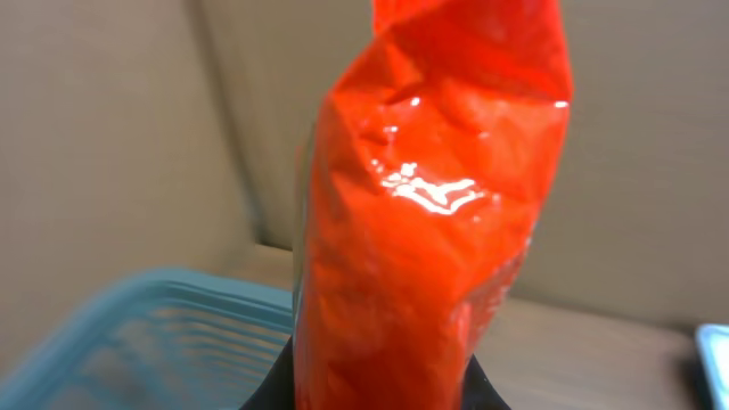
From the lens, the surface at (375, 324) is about 6.2 centimeters away.
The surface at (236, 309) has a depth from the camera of 35.0 centimeters.
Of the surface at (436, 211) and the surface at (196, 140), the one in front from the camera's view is the surface at (436, 211).
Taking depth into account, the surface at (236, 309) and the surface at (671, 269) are 59.4 centimeters apart.
